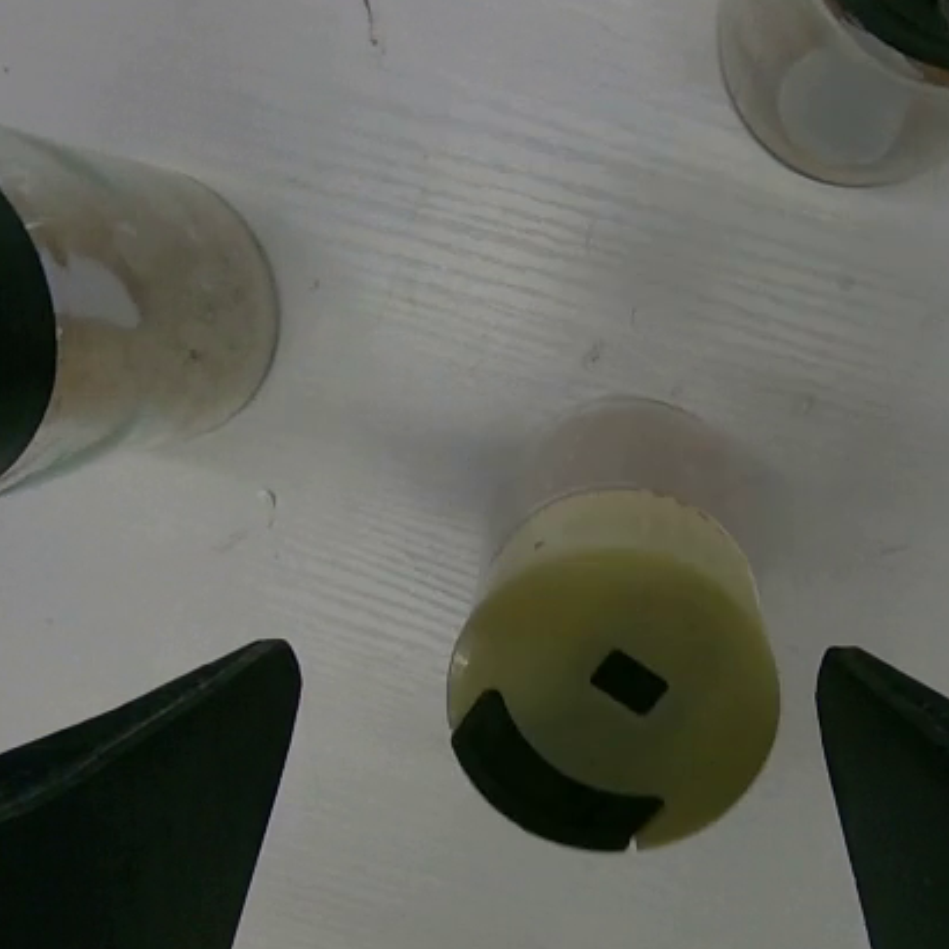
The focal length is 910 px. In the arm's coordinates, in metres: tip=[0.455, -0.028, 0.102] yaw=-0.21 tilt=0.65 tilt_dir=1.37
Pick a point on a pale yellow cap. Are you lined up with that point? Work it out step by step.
Pale yellow cap: pixel (612, 707)
Spot straight below the gripper: (557, 661)
Offset right in the picture: about 0.009 m
Offset up in the picture: about 0.003 m
Picture right, in the arm's axes = (cos(yaw), sin(yaw)) = (cos(-0.21), sin(-0.21)) = (0.978, -0.208)
Picture up, in the arm's axes = (-sin(yaw), cos(yaw)) = (0.208, 0.978)
Move = offset right * picture right + offset up * picture up = 0.009 * (0.978, -0.208) + 0.003 * (0.208, 0.978) = (0.009, 0.001) m
Target = tip + move = (0.455, -0.028) + (0.009, 0.001) = (0.464, -0.027) m
Length of the move = sqrt(0.009^2 + 0.001^2) = 0.009 m
Lined up (within 0.02 m)? 0.009 < 0.02, so yes
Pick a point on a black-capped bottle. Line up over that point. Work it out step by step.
Black-capped bottle: pixel (33, 336)
Spot straight below the gripper: (557, 661)
Offset right in the picture: about -0.075 m
Offset up in the picture: about 0.051 m
Picture right, in the arm's axes = (cos(yaw), sin(yaw)) = (cos(-0.21), sin(-0.21)) = (0.978, -0.208)
Picture up, in the arm's axes = (-sin(yaw), cos(yaw)) = (0.208, 0.978)
Move = offset right * picture right + offset up * picture up = -0.075 * (0.978, -0.208) + 0.051 * (0.208, 0.978) = (-0.063, 0.065) m
Target = tip + move = (0.455, -0.028) + (-0.063, 0.065) = (0.392, 0.037) m
Length of the move = sqrt((-0.063)^2 + 0.065^2) = 0.091 m
Lined up before moving (within 0.02 m)? 0.091 >= 0.02, so no
